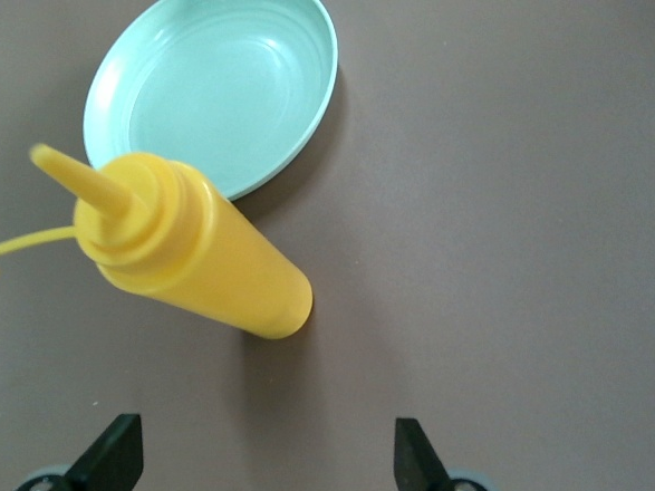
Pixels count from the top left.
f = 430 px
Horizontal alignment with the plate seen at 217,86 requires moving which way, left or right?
left
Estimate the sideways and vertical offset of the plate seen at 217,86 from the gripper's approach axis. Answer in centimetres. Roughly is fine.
5 cm to the left, 18 cm up
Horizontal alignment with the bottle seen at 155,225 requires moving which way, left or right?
left
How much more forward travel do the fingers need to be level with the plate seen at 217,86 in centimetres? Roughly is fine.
19 cm
